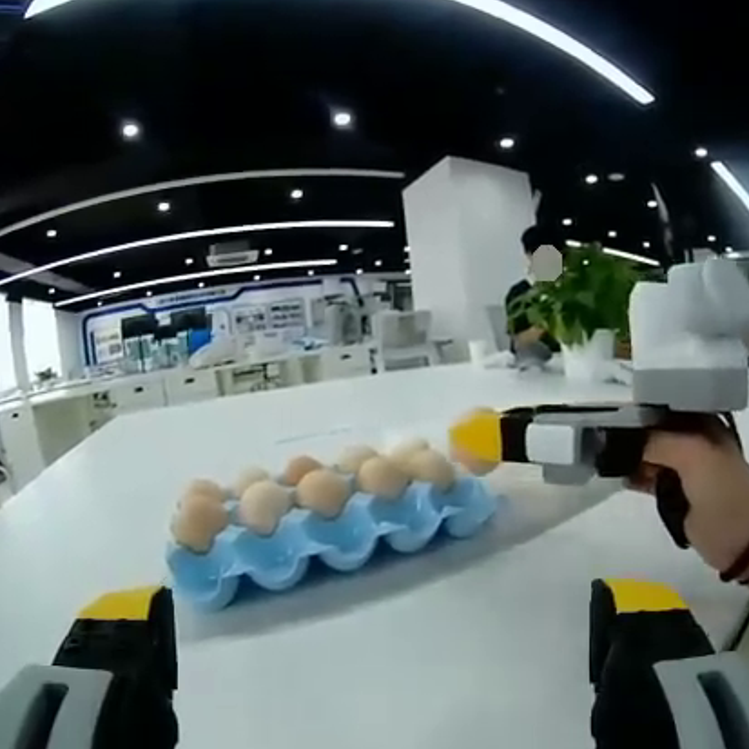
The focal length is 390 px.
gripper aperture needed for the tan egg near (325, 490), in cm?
Around 3.6 centimetres, I'd say.

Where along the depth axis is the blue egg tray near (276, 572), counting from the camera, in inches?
The blue egg tray near (276, 572) sits about 8.6 inches away.

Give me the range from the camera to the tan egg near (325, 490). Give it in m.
0.273 metres from the camera.

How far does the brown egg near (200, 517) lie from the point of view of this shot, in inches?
Roughly 9.5 inches.

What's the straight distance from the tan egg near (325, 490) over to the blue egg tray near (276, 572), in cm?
roughly 7.3 centimetres

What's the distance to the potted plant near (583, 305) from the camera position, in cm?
The depth is 76.9 centimetres.

